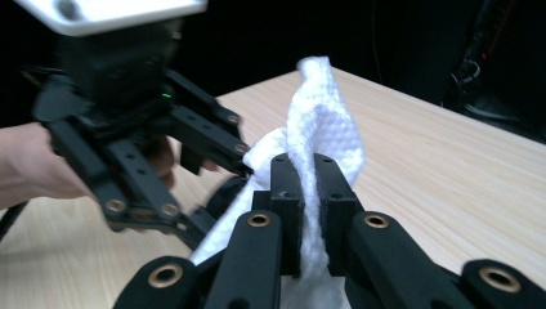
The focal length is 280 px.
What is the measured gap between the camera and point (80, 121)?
0.450 ft

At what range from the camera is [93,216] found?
300 millimetres

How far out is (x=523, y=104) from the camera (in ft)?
4.61

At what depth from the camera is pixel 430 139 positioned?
0.39 m

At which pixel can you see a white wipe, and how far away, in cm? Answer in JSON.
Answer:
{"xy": [322, 138], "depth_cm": 12.2}

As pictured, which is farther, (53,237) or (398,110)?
(398,110)

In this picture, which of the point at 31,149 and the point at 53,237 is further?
the point at 53,237

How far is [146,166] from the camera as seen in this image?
0.14 metres

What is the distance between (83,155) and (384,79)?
1613mm

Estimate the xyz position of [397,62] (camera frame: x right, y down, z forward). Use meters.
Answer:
(0.655, -0.484, 1.465)

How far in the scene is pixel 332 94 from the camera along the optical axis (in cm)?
12.2

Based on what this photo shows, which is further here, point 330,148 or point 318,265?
point 330,148

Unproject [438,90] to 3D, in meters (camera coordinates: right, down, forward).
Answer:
(0.874, -0.335, 1.466)

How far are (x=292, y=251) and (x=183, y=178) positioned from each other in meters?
0.29

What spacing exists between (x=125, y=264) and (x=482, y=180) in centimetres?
39.3

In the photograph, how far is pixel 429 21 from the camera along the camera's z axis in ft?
4.31

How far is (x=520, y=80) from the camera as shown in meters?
1.42

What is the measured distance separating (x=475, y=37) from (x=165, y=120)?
1885mm
